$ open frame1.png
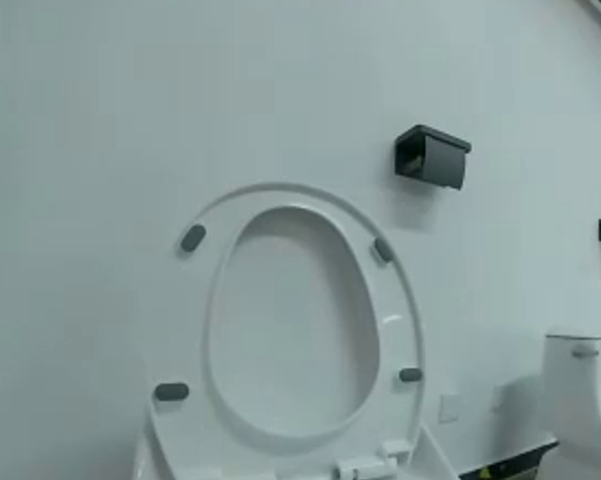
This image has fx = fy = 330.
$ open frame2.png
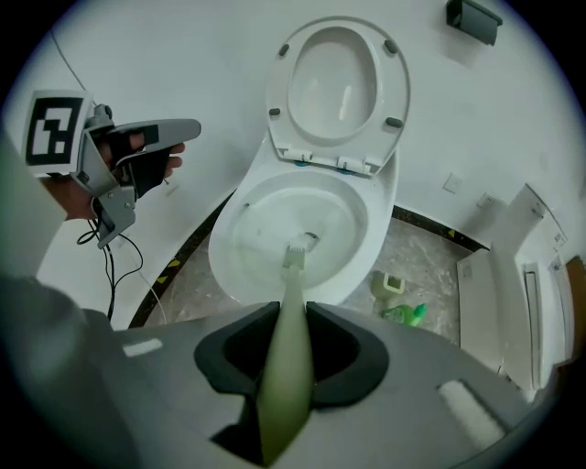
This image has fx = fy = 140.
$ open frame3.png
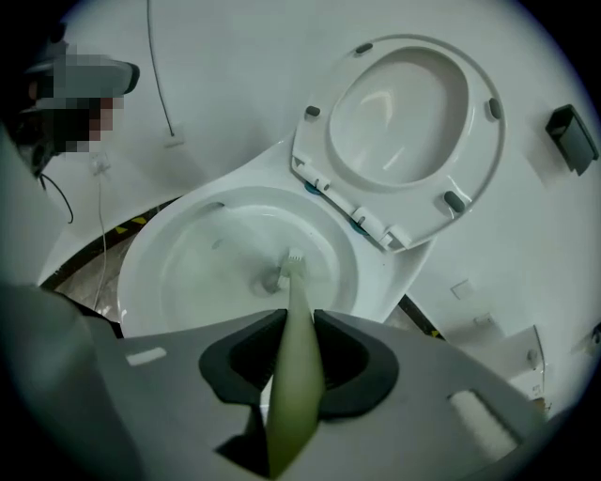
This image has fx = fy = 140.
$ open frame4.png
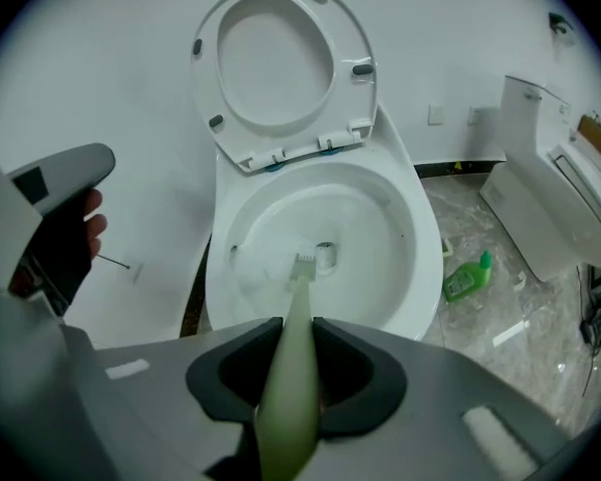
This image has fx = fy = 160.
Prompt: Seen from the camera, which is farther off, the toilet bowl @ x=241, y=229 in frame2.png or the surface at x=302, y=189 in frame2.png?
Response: The surface at x=302, y=189 in frame2.png

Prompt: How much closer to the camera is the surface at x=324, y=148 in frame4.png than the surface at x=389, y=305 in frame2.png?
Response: 0.181 m

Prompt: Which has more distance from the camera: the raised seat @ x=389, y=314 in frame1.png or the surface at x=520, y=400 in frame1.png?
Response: The surface at x=520, y=400 in frame1.png

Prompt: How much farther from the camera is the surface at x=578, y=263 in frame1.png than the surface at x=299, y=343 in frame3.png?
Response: 1.052 m

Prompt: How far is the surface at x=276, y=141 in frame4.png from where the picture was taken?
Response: 0.316 m

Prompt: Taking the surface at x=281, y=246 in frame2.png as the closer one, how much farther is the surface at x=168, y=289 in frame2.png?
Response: 0.169 m

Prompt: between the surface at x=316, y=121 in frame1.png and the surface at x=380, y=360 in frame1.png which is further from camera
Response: The surface at x=316, y=121 in frame1.png

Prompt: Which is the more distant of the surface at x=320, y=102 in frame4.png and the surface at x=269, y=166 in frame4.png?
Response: The surface at x=269, y=166 in frame4.png

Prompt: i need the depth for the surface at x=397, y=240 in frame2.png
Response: 0.677 m

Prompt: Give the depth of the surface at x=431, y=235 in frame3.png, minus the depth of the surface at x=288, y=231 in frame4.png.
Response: -0.219 m

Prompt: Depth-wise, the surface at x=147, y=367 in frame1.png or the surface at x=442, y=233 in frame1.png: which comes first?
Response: The surface at x=147, y=367 in frame1.png

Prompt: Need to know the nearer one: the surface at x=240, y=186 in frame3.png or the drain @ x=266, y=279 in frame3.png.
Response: The surface at x=240, y=186 in frame3.png

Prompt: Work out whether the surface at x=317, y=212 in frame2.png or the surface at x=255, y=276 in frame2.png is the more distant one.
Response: The surface at x=317, y=212 in frame2.png

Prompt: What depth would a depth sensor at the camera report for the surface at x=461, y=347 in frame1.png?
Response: 0.887 m

